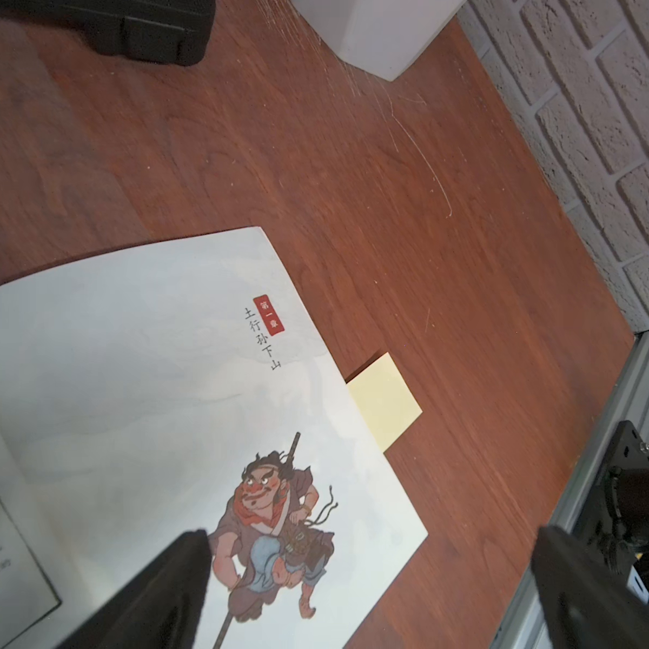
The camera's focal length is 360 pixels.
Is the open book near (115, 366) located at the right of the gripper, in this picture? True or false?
false

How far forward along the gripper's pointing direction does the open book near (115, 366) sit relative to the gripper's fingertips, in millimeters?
~89 mm

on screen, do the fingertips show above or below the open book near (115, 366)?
below

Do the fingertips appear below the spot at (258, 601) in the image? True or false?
false

